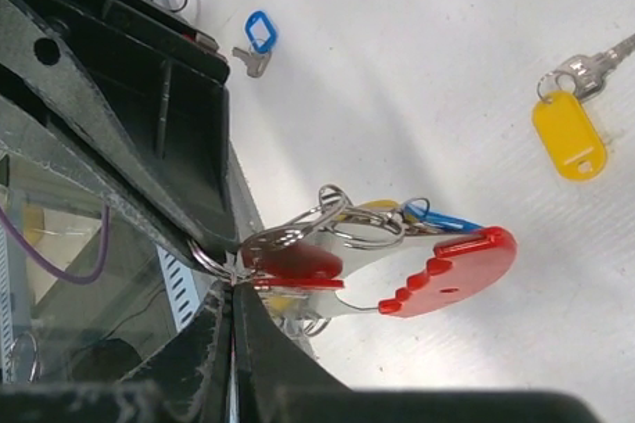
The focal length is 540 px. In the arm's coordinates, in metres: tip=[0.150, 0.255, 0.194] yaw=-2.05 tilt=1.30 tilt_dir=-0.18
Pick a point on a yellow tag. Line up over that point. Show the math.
Yellow tag: pixel (574, 146)
Spot straight below the gripper: (304, 302)
Gap right in the image: about 0.047 m
Gap up in the image: about 0.083 m
Image right, in the arm's axes = (cos(yaw), sin(yaw)) = (cos(-2.05), sin(-2.05)) = (-0.461, -0.887)
Image up, in the arm's axes = (-sin(yaw), cos(yaw)) = (0.887, -0.461)
Move = gap right * image right + gap up * image up = 0.047 * (-0.461, -0.887) + 0.083 * (0.887, -0.461) = (0.052, -0.080) m
Goal = tip + move = (0.150, 0.255) + (0.052, -0.080) = (0.202, 0.175) m
Length of the move = sqrt(0.052^2 + (-0.080)^2) = 0.095 m
Lined up before the move (within 0.02 m)? 0.095 >= 0.02, so no
